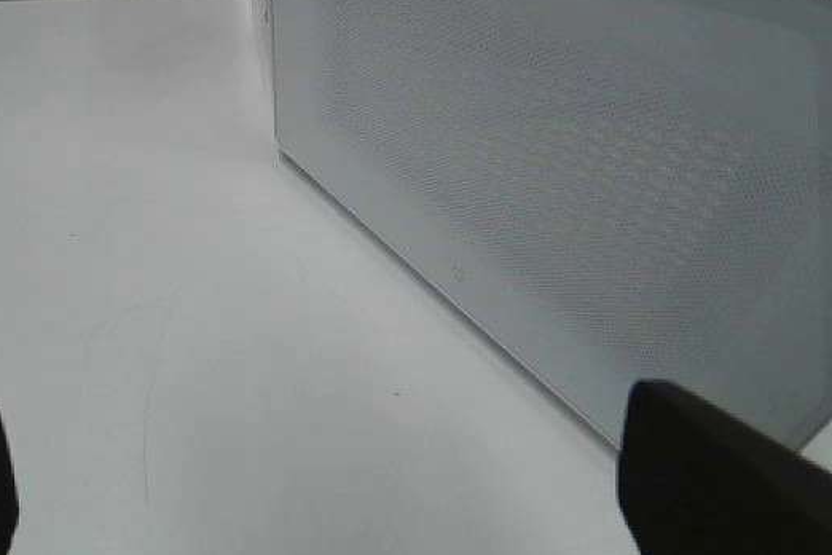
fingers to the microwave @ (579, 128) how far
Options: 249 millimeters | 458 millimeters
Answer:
249 millimeters
